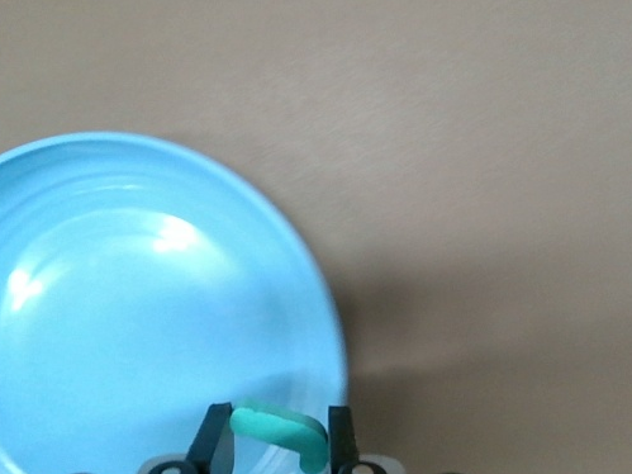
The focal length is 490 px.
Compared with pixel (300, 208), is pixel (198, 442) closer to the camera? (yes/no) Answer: yes
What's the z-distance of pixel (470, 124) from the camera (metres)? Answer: 0.212
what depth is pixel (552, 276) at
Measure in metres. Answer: 0.213
